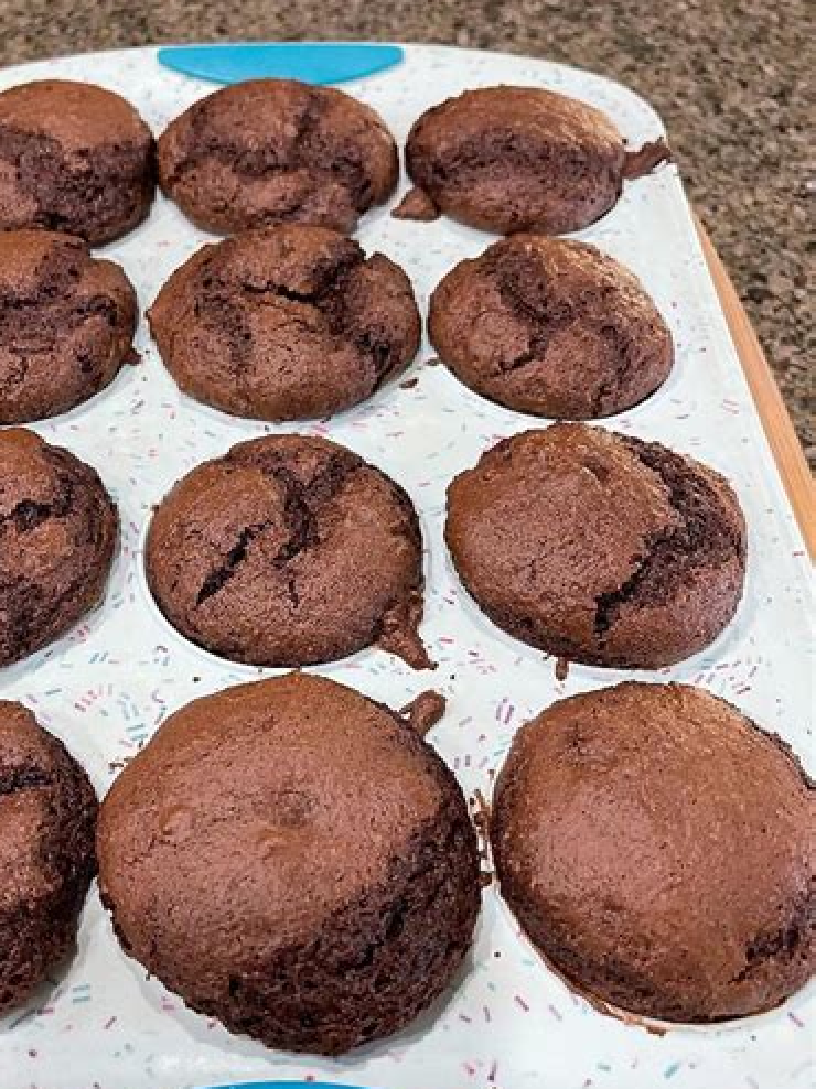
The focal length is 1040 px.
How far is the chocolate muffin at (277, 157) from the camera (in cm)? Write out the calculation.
Opposite edges: (157, 158), (398, 155)
Actual size ≈ 7.9 cm
Size in the image = √((398 - 157)² + (158 - 155)²) = 241 px
Distance = focal length × actual size / size in the image = 1040 × 7.9 / 241 = 34.1 cm
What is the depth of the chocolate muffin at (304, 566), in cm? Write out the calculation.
Opposite edges: (143, 551), (423, 551)
Actual size ≈ 7.2 cm
Size in the image = 423 - 143 = 280 px
Distance = focal length × actual size / size in the image = 1040 × 7.2 / 280 = 26.7 cm
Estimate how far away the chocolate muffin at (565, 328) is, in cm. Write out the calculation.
Opposite edges: (427, 327), (670, 328)
Actual size ≈ 7.1 cm
Size in the image = √((670 - 427)² + (328 - 327)²) = 243 px
Distance = focal length × actual size / size in the image = 1040 × 7.1 / 243 = 30.4 cm
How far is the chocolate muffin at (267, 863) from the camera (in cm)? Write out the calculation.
Opposite edges: (96, 863), (480, 863)
Actual size ≈ 8.0 cm
Size in the image = 480 - 96 = 384 px
Distance = focal length × actual size / size in the image = 1040 × 8.0 / 384 = 21.7 cm
